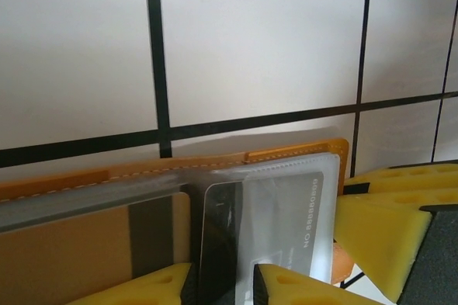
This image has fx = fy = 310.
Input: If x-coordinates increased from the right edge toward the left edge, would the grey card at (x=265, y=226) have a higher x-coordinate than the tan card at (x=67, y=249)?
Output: no
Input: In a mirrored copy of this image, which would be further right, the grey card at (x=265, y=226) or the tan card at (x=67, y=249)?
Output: the tan card
